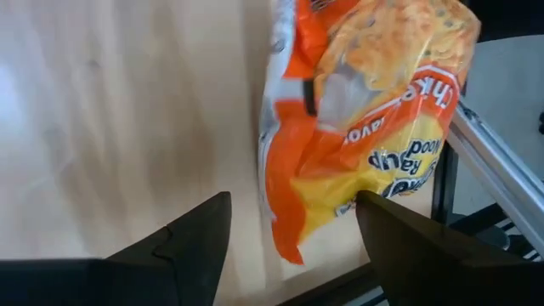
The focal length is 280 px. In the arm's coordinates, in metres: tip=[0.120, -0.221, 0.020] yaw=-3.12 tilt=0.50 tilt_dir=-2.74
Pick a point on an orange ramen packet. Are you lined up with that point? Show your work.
Orange ramen packet: at (365, 110)
Where the gripper would land: (299, 204)
Error right in the picture ≈ 0.024 m
Error up in the picture ≈ 0.036 m
Picture right, in the arm's axes = (cos(yaw), sin(yaw)) = (cos(-3.12), sin(-3.12)) = (-1.000, -0.022)
Picture up, in the arm's axes = (-sin(yaw), cos(yaw)) = (0.022, -1.000)
Move = error right × picture right + error up × picture up = 0.024 × (-1.000, -0.022) + 0.036 × (0.022, -1.000) = (-0.023, -0.037) m
New position = tip + move = (0.120, -0.221) + (-0.023, -0.037) = (0.097, -0.258) m
Length of the move = √((-0.023)² + (-0.037)²) = 0.044 m
Lined up (within 0.02 m)? 0.044 ≥ 0.02, so no
